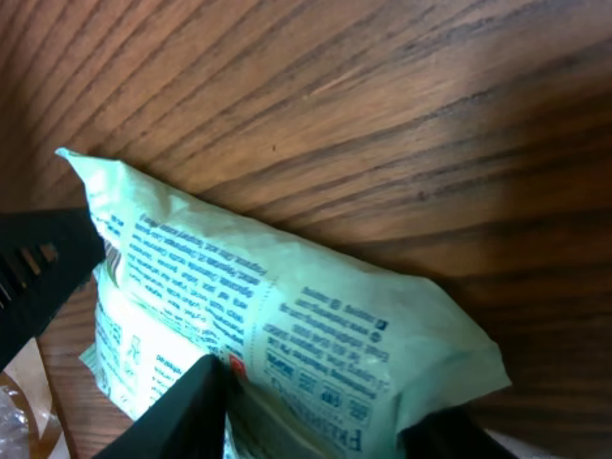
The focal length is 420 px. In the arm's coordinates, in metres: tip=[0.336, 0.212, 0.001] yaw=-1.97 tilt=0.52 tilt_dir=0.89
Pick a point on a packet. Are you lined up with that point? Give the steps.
Packet: at (354, 350)
Spot straight below the gripper: (316, 377)
Offset right in the picture ~ 0.013 m
Offset up in the picture ~ 0.018 m
Picture right, in the arm's axes = (cos(yaw), sin(yaw)) = (cos(-1.97), sin(-1.97)) = (-0.389, -0.921)
Picture up, in the arm's axes = (-sin(yaw), cos(yaw)) = (0.921, -0.389)
Move = offset right * picture right + offset up * picture up = 0.013 * (-0.389, -0.921) + 0.018 * (0.921, -0.389) = (0.012, -0.019) m
Target = tip + move = (0.336, 0.212) + (0.012, -0.019) = (0.348, 0.193) m
Distance to move = sqrt(0.012**2 + (-0.019)**2) = 0.022 m
Lined up (within 0.02 m)? 0.022 >= 0.02, so no
